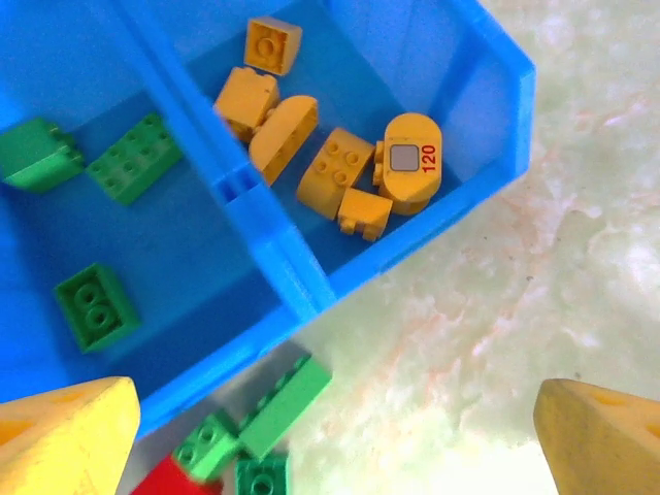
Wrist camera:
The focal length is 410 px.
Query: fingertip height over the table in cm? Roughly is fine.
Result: ~19 cm.
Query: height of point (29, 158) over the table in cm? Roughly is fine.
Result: ~3 cm.
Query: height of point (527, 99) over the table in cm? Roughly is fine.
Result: ~10 cm.
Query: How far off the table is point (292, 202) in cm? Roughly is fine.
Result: ~0 cm.
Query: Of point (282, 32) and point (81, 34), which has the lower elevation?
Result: Point (282, 32).
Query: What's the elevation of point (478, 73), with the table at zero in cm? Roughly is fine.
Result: ~9 cm.
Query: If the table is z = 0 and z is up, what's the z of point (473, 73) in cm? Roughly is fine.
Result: ~9 cm.
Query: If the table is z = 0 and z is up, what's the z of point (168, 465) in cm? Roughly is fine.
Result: ~3 cm.
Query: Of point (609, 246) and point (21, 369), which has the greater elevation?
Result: Point (21, 369).
